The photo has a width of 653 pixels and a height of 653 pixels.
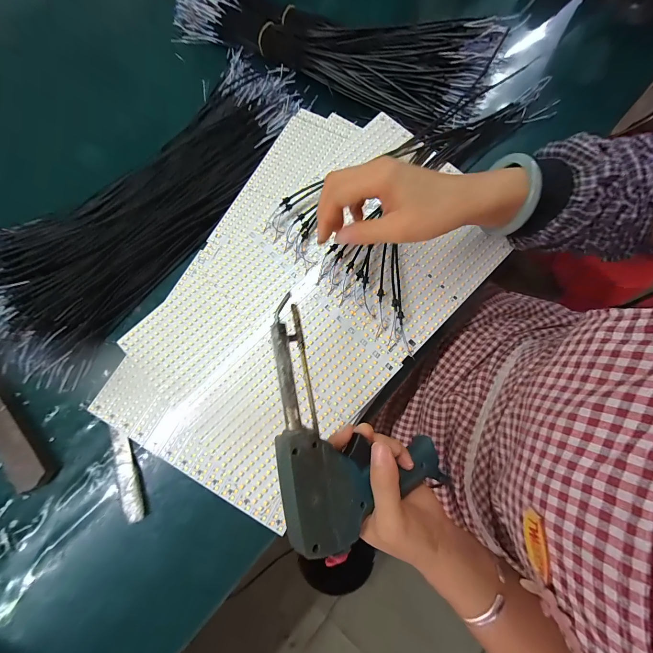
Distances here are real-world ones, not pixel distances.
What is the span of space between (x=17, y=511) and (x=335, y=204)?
0.470 m

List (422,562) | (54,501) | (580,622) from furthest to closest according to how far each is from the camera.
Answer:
(54,501), (422,562), (580,622)

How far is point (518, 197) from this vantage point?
0.247 m

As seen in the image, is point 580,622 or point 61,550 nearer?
point 580,622

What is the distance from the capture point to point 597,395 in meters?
0.189

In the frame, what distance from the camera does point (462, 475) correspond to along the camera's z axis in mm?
372

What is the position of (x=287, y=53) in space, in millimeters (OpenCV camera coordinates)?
(-55, -383, 421)

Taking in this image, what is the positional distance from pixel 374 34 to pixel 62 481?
65.5 centimetres

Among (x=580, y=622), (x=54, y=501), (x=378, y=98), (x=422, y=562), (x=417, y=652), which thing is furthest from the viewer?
(x=417, y=652)

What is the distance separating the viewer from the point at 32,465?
32.5 centimetres

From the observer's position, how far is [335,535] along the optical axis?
0.214 meters

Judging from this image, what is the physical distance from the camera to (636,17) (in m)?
0.442

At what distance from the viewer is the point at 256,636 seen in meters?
0.955

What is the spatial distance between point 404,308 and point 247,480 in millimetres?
237

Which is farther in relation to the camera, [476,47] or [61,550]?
[476,47]

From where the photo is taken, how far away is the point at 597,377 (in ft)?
0.653

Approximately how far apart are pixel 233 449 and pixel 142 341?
152 mm

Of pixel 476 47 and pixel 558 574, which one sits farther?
pixel 476 47

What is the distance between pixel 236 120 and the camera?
0.387m

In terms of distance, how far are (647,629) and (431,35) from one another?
1.810 ft

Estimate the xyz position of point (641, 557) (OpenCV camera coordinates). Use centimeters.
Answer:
(15.5, 11.4, 14.8)

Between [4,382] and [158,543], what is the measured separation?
0.854ft

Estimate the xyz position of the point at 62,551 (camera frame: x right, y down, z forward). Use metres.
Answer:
(-0.280, 0.239, 0.319)
